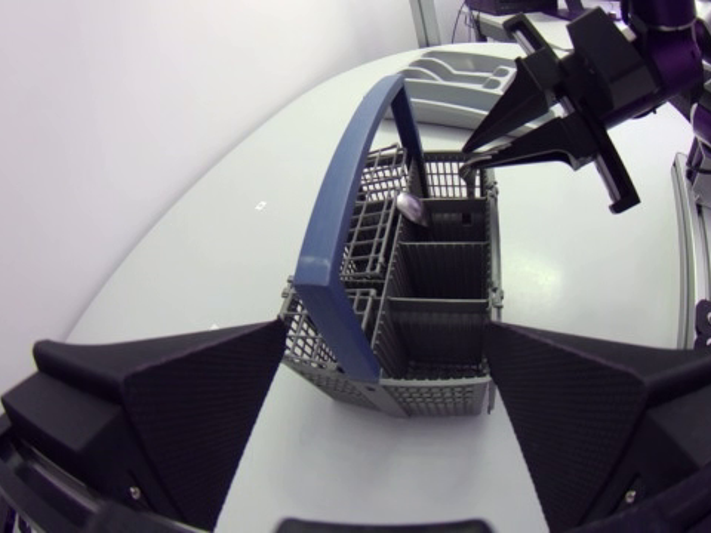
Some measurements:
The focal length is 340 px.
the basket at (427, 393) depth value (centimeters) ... 21.1
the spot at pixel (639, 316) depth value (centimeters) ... 25.1
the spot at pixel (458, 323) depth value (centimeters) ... 24.2
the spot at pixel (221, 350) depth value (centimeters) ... 7.3
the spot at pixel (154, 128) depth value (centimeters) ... 57.9
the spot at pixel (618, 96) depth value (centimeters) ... 12.0
